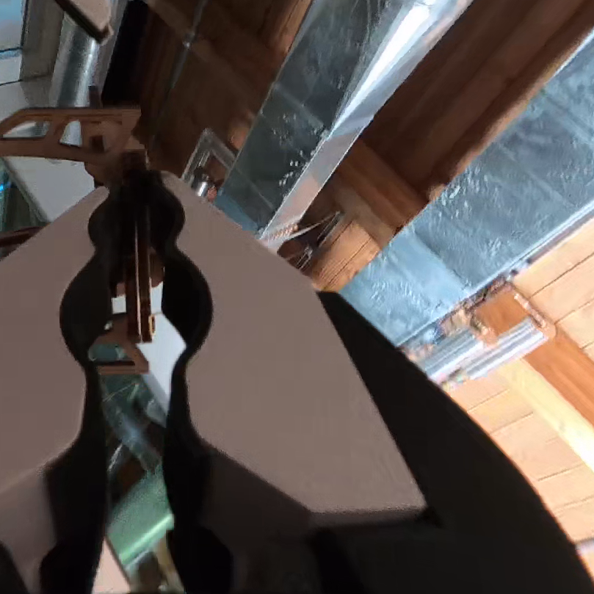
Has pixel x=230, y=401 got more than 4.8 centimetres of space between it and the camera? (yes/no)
Yes.
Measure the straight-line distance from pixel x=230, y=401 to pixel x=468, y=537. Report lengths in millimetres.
29 millimetres.
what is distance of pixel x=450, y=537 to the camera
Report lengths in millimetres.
71 millimetres.
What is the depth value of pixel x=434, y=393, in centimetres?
8.7 centimetres.
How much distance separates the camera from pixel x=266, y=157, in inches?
95.5 inches.
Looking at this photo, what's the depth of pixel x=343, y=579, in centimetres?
6.6 centimetres.
